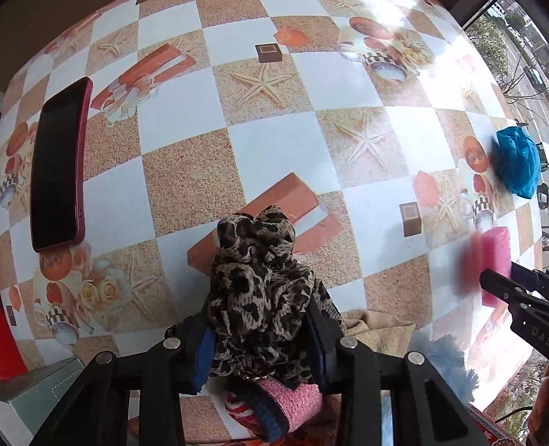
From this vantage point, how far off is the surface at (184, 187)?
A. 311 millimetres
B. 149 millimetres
B. 149 millimetres
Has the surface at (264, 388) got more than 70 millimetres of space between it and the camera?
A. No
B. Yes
B. Yes
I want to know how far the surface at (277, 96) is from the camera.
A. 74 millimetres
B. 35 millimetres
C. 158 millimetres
C. 158 millimetres
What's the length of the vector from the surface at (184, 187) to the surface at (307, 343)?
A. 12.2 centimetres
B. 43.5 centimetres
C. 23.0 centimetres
A. 12.2 centimetres
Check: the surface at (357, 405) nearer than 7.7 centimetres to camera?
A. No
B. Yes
B. Yes
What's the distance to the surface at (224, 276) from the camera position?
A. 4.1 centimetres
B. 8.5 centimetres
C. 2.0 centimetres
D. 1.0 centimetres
B. 8.5 centimetres
